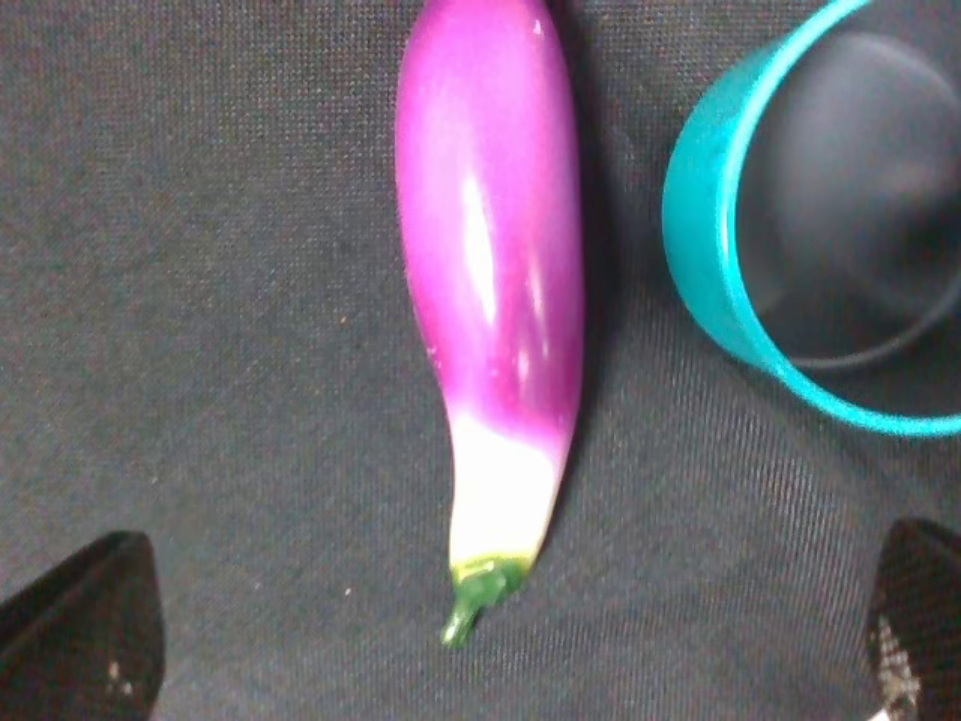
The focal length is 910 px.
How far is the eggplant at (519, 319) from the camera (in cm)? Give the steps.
Actual size ≈ 4.6 cm
Endpoints: (419, 324), (583, 317)
Apparent size = √((583 - 419)² + (324 - 317)²) = 164 px
Depth = focal length · actual size / apparent size = 910 · 4.6 / 164 = 25.5 cm
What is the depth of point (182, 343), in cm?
28.3
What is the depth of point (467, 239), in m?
0.23
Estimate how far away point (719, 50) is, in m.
0.27
